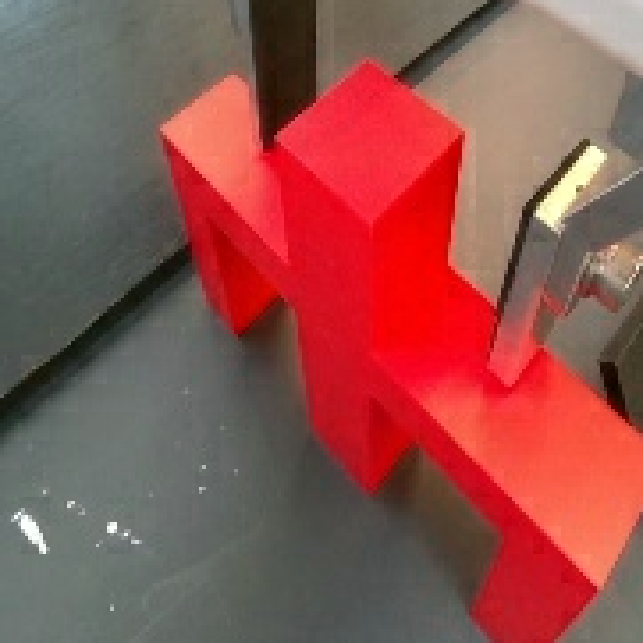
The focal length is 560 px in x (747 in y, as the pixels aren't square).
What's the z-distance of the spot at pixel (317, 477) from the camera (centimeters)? 19 centimeters or so.
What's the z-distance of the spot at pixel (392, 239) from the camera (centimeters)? 12 centimeters or so.
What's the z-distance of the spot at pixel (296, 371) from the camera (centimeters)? 21 centimeters or so.
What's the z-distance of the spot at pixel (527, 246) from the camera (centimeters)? 11 centimeters or so.
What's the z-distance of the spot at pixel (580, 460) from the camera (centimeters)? 12 centimeters or so.
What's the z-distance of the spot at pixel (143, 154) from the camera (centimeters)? 23 centimeters or so.
